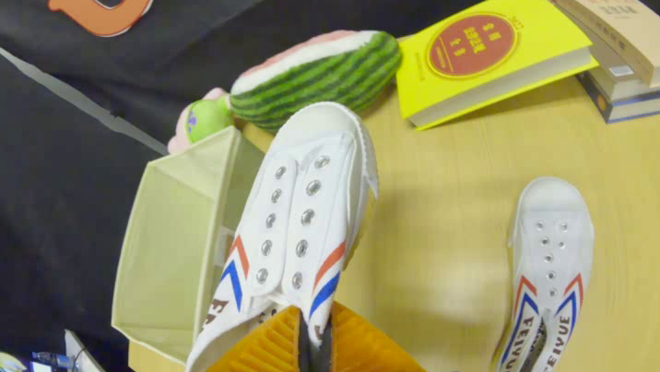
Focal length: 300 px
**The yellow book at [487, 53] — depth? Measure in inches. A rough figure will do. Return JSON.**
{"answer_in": 12}

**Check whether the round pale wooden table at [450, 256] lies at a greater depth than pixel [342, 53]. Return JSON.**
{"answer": false}

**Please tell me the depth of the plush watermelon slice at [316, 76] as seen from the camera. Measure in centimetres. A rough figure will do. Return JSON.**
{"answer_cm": 36}

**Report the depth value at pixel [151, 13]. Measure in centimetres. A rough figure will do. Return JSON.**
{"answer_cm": 48}

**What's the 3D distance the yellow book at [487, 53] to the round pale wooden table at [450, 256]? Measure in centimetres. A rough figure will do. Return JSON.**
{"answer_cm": 28}

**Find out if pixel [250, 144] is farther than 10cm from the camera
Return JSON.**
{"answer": true}

